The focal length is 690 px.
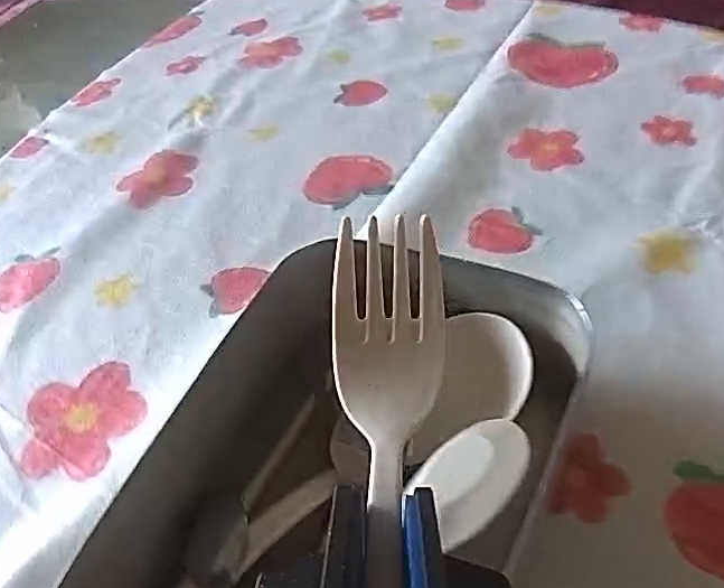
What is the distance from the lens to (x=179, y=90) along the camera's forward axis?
0.517m

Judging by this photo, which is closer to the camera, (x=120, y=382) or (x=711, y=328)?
(x=711, y=328)

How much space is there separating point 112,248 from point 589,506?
0.295m

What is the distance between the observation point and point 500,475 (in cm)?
21.2

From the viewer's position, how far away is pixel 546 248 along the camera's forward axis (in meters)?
0.331

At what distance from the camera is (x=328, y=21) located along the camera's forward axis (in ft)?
1.861

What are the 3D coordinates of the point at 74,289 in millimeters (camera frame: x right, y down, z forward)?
(-162, -4, 366)

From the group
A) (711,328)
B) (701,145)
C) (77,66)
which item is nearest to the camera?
(711,328)

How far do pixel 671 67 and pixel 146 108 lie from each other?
0.395 m

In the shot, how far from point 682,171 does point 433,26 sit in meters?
0.257

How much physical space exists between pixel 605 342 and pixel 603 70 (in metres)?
0.251

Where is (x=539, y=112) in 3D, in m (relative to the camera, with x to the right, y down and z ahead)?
(0.112, -0.116, 0.417)

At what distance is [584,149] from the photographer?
385 mm

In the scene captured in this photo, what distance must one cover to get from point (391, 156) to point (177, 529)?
253 millimetres

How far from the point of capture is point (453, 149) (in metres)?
0.399

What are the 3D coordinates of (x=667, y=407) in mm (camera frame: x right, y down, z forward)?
(124, 45, 258)

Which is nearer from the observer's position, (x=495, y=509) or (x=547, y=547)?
(x=495, y=509)

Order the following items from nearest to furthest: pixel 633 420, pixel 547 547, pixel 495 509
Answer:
pixel 495 509 < pixel 547 547 < pixel 633 420

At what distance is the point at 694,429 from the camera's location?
248mm

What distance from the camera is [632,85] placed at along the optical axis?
1.414 ft

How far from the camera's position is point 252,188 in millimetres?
402

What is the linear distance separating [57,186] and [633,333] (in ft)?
1.255

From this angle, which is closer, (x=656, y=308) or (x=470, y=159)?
(x=656, y=308)
